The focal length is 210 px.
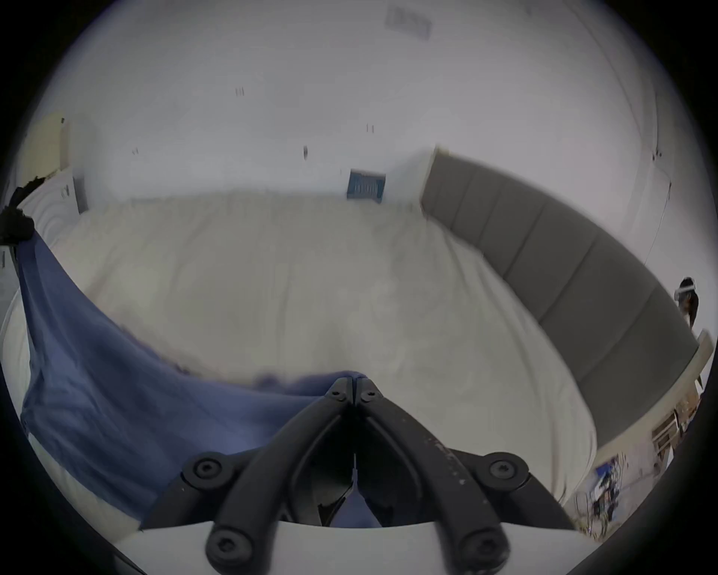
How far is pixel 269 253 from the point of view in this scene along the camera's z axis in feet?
1.44

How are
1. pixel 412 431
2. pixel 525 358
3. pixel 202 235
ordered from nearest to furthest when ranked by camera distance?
pixel 412 431, pixel 525 358, pixel 202 235

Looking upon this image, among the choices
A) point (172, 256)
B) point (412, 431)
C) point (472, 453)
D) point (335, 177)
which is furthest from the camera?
point (335, 177)

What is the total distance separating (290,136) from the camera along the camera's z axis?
759 millimetres

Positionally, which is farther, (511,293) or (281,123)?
(281,123)

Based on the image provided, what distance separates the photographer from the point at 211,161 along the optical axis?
0.73m

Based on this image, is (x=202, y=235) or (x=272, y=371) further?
(x=202, y=235)

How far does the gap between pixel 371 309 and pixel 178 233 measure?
56.4 centimetres

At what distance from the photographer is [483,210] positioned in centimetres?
56.5

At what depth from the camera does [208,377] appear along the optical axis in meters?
0.22

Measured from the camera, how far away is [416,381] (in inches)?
11.11

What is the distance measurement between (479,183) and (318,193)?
2.351 feet

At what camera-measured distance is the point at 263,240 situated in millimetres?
480

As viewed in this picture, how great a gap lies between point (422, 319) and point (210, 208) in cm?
76.1

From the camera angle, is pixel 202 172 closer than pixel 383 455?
No

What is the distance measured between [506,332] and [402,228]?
46.7 centimetres

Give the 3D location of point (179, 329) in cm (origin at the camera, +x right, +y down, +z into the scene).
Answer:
(-27.9, 6.5, 24.9)

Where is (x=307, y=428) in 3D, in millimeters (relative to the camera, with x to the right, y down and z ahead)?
(-18, 49, 63)

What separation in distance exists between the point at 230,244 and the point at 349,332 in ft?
1.17

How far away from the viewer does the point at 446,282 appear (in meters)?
0.48

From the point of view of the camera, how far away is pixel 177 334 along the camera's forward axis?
0.24 metres

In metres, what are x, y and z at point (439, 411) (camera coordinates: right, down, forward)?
(0.111, 0.171, 0.249)

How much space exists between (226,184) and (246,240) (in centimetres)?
63.9
